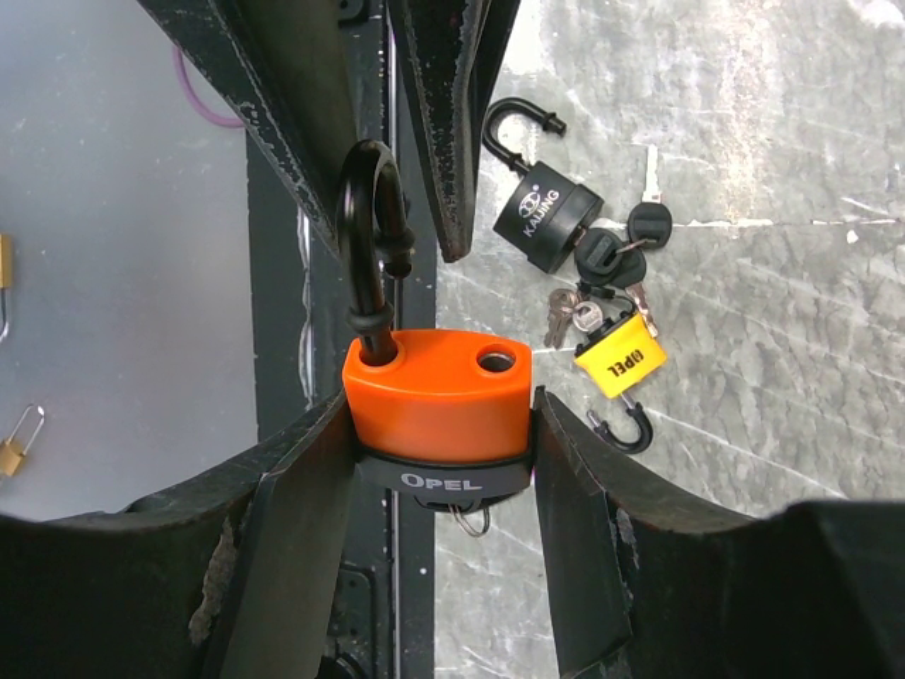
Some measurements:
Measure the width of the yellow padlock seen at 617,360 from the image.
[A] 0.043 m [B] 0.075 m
[A] 0.043 m
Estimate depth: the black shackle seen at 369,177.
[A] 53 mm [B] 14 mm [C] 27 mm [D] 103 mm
[D] 103 mm
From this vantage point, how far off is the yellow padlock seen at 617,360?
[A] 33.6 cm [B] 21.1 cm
[A] 33.6 cm
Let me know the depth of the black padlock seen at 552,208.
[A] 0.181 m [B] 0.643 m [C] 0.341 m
[C] 0.341 m
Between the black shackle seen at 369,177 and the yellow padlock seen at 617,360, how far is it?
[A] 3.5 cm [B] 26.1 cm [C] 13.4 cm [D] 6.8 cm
[B] 26.1 cm
